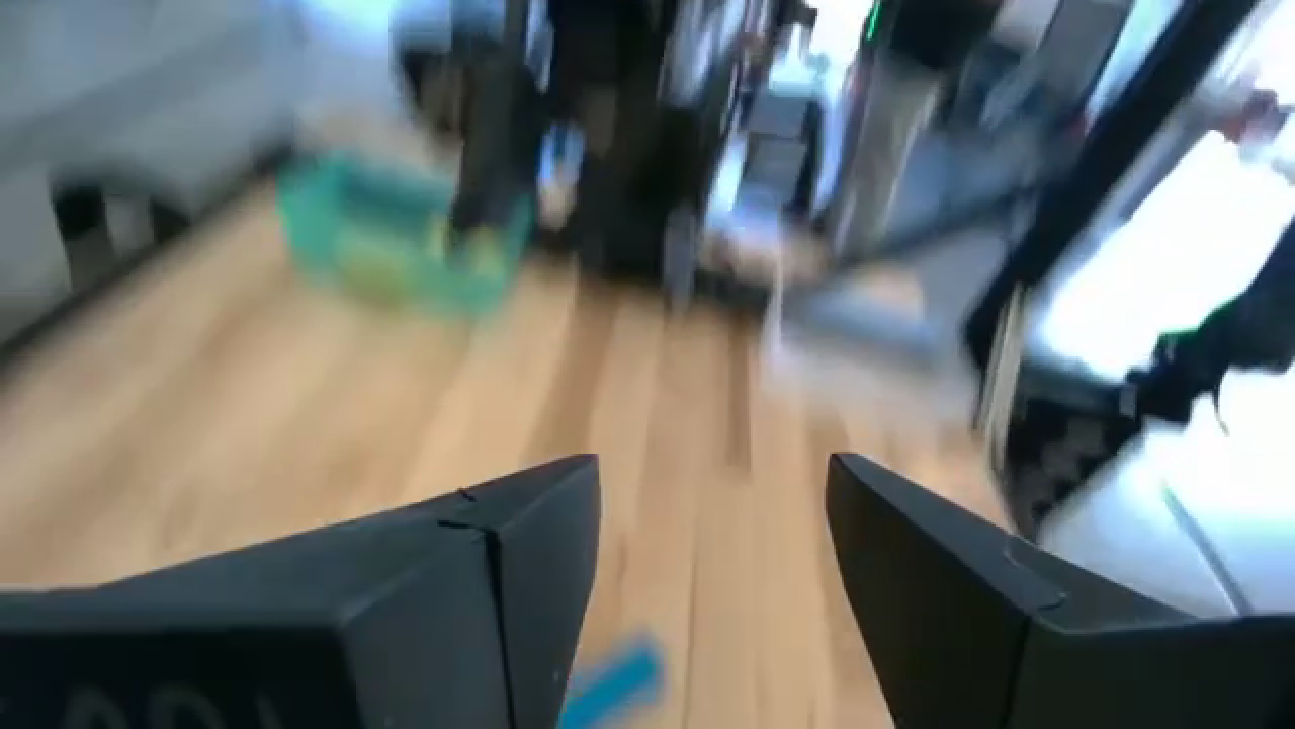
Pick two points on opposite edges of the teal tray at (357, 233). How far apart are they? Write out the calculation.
Actual size ≈ 19.3 cm
Edge pixels: (278, 207), (517, 266)
Size in pixels = sqrt((517 - 278)^2 + (266 - 207)^2) = 246 px
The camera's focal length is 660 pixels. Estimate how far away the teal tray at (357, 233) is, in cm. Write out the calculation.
Depth = focal length * actual size / size in pixels = 660 * 19.3 / 246 = 51.8 cm
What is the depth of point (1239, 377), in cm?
67.7
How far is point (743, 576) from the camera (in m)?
0.44
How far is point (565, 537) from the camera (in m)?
0.09
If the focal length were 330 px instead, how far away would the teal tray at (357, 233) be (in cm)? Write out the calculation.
Depth = focal length * actual size / size in pixels = 330 * 19.3 / 246 = 25.9 cm
